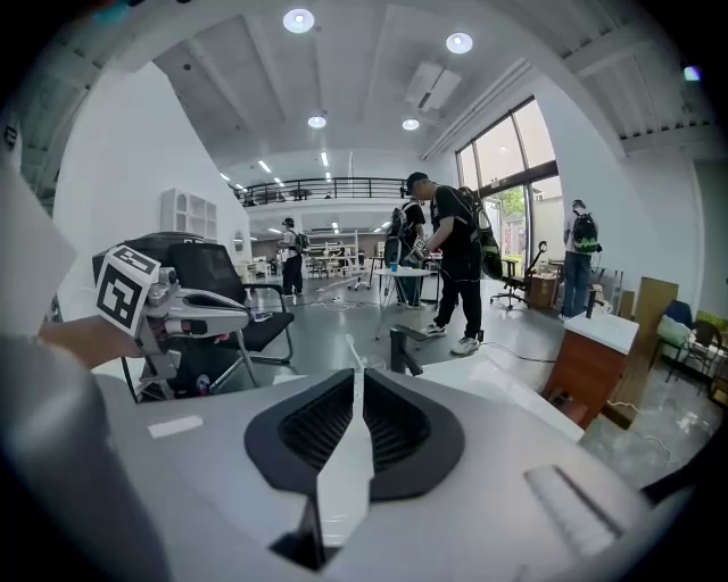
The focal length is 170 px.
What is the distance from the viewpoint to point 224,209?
8.865 feet

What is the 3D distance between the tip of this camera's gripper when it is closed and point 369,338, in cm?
164.9

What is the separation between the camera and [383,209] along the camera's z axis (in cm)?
569.2

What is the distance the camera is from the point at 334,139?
5.172 metres

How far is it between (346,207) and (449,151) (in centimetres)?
434.6

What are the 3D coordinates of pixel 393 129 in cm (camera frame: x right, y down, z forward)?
(116.1, -555.0, 479.4)

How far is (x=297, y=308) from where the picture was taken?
8.768ft

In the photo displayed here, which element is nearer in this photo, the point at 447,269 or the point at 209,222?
the point at 447,269

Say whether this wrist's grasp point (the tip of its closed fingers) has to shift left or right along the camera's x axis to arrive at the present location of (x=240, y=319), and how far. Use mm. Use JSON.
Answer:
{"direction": "left", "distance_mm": 152}

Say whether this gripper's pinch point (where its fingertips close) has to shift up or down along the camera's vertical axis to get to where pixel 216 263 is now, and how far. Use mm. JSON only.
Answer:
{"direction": "up", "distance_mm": 209}

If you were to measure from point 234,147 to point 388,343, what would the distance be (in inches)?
311.54

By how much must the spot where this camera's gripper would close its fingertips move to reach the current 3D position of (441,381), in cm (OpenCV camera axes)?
(24.2, 22.4, 32.3)

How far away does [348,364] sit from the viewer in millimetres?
1276

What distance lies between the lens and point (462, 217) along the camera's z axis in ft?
3.820

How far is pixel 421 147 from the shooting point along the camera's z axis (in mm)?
5465

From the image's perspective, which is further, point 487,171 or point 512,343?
point 487,171

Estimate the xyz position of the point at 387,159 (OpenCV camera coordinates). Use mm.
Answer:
(1115, -5181, 6122)

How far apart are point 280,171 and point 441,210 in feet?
24.670

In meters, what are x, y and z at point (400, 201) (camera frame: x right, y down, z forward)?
(1.437, -2.957, 5.643)

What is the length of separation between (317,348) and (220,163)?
805.1cm

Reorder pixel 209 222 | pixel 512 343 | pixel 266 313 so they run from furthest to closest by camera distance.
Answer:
1. pixel 209 222
2. pixel 512 343
3. pixel 266 313

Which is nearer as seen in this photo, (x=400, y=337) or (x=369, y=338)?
(x=400, y=337)

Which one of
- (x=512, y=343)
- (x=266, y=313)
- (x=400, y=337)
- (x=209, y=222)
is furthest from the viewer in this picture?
(x=209, y=222)

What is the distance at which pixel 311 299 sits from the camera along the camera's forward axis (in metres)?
3.219

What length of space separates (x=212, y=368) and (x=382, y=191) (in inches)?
270.50

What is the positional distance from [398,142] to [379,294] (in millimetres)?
6047

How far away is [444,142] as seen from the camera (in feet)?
14.546
